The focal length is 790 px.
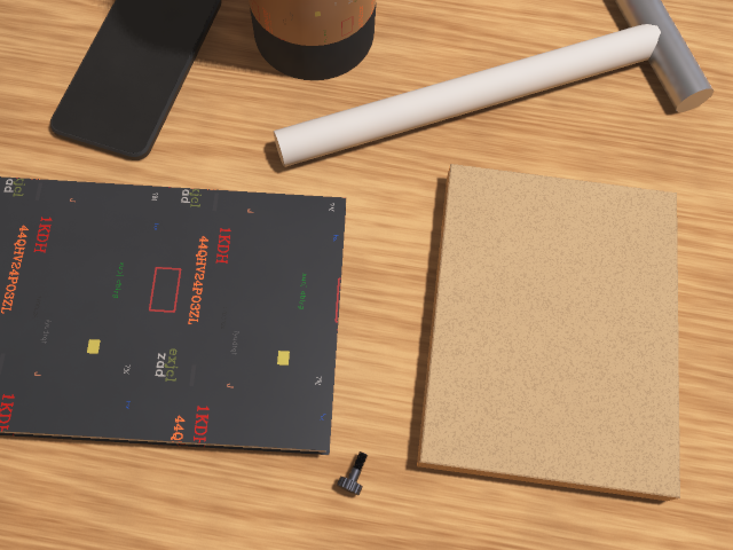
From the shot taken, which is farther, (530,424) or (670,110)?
(670,110)

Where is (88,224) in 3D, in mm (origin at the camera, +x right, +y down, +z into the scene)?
(-176, -32, 501)

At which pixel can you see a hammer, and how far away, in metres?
(512, 84), 0.542 metres

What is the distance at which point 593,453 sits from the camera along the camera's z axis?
45.8 centimetres

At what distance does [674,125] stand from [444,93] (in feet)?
0.547

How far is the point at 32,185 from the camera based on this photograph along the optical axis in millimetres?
509

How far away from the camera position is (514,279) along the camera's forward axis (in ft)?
1.622

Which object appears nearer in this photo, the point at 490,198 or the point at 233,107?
the point at 490,198

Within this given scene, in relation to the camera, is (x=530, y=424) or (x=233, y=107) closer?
(x=530, y=424)

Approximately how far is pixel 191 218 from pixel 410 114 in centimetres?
16.0

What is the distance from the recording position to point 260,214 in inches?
19.97

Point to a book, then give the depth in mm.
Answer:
(142, 316), 481 mm

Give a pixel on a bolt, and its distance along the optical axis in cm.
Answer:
(353, 476), 46.0 cm

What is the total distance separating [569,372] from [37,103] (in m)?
0.400

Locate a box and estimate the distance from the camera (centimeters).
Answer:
(556,335), 48.2 centimeters

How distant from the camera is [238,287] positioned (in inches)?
19.28

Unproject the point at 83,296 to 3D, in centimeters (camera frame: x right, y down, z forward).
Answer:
(-17.3, 1.3, 48.4)

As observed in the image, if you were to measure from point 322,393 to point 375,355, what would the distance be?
0.151 ft

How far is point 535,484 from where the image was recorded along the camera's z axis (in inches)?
18.56

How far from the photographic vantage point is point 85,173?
533 mm

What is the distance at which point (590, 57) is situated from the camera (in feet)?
1.806
